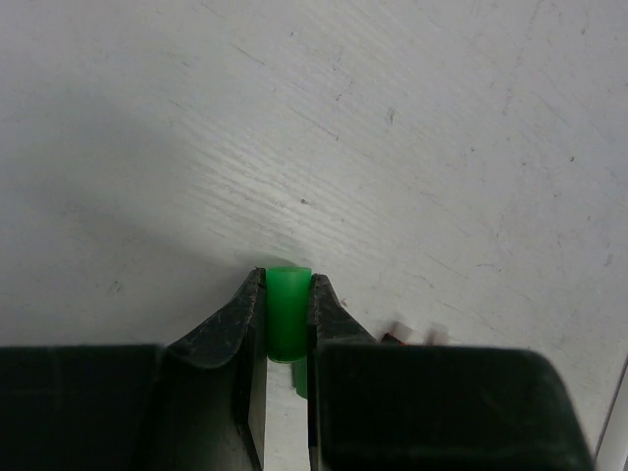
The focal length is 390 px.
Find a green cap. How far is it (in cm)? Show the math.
Position in the image: (287, 282)
Endpoints: (288, 267), (288, 362)
Span in pixels = 362 − 267 = 95 px
True span ≈ 3.2 cm
Depth = focal length × true span ÷ span in pixels = 390 × 3.2 ÷ 95 = 13.1 cm
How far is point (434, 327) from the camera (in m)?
0.185
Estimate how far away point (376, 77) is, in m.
0.156
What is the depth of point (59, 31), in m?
0.117
